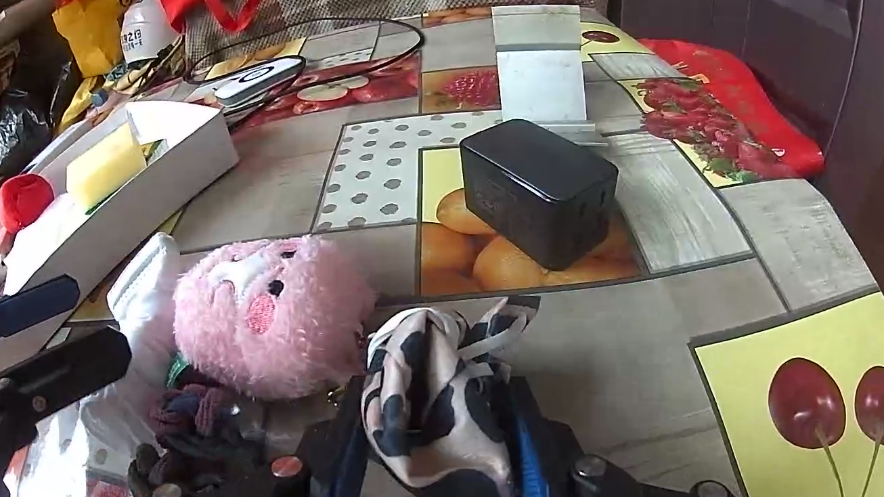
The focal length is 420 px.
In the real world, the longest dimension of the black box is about 7.3 centimetres.
